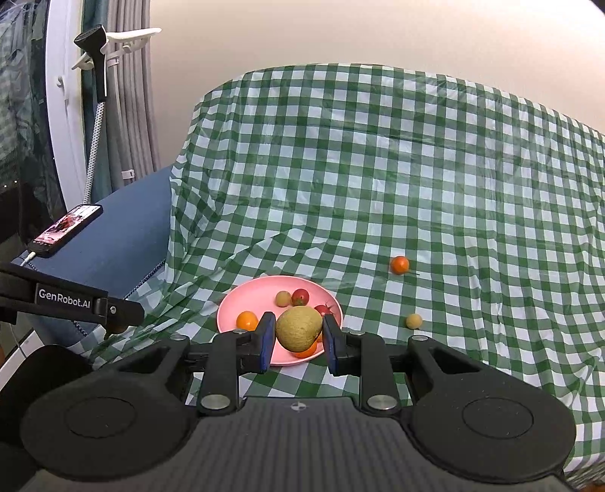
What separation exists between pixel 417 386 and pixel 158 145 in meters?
1.269

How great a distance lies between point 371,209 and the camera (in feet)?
2.190

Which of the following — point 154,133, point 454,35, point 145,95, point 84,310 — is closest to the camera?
point 84,310

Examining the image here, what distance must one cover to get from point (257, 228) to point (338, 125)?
1.100 feet

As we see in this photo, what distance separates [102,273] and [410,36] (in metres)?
0.982

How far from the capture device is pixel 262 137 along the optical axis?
0.703 metres

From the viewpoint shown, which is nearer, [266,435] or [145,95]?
[266,435]

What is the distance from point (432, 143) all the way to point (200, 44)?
2.859ft

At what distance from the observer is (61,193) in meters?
0.848

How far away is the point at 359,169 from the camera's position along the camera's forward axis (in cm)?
67.9

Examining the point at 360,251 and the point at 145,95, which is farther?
the point at 145,95

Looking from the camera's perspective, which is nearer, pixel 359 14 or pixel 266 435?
pixel 266 435

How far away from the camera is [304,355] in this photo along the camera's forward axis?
0.377 m

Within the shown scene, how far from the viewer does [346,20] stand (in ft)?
2.131

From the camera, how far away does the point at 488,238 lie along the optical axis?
56.5cm

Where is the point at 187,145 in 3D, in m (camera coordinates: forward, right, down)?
(0.661, -0.294, -0.283)

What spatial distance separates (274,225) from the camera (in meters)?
0.681

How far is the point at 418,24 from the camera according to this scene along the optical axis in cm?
59.6

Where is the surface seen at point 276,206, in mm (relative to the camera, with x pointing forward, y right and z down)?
(700, -59, -116)

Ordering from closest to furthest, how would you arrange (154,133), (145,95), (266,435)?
(266,435), (145,95), (154,133)

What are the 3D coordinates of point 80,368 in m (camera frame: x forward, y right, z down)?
(0.291, -0.316, 0.165)

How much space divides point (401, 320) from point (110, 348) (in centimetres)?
47.7

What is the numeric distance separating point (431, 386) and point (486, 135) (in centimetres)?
78.5
